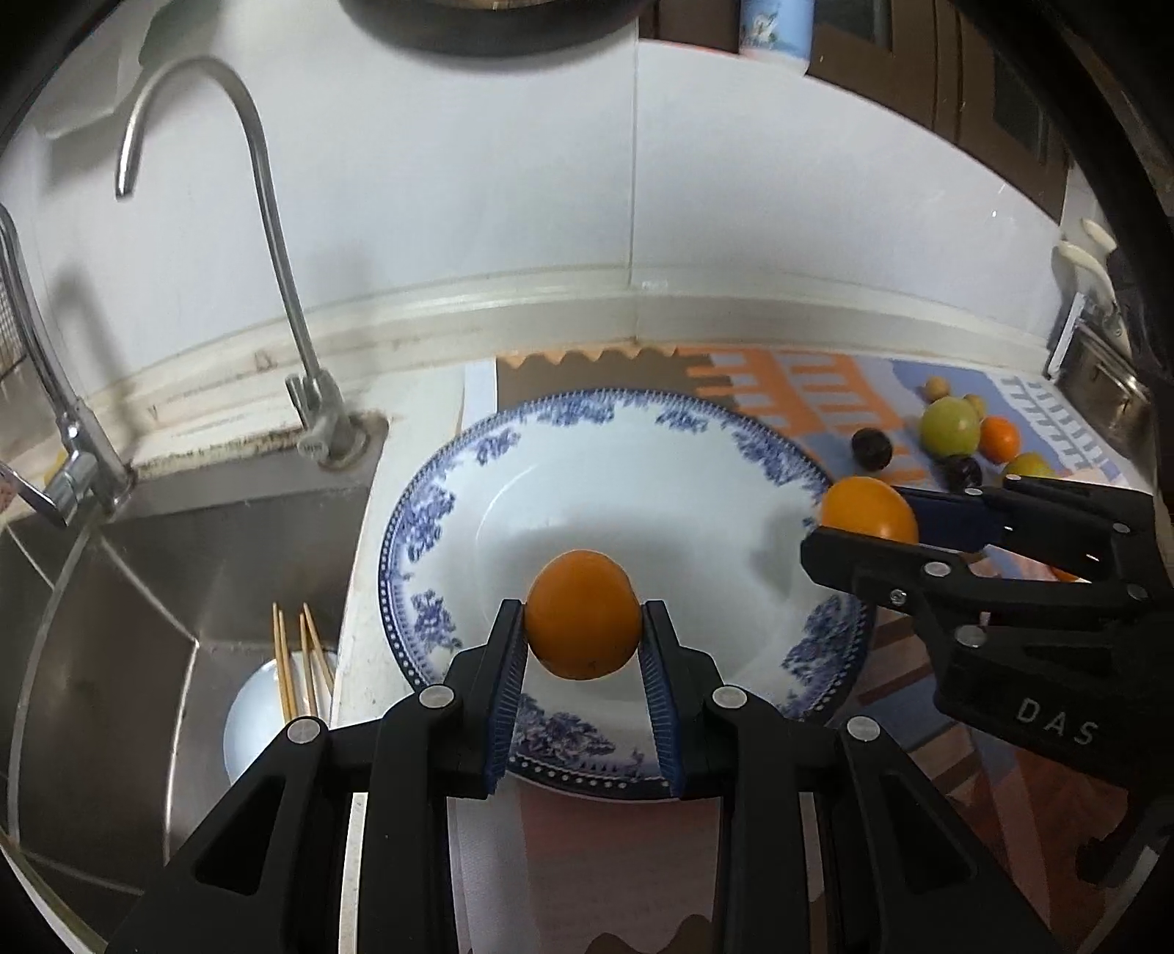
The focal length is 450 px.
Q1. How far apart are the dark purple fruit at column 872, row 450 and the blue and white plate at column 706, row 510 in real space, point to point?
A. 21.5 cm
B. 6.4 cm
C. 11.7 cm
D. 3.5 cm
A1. C

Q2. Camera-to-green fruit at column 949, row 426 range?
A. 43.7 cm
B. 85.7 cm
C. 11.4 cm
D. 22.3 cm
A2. D

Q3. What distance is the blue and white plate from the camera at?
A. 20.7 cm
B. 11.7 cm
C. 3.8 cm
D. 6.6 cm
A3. A

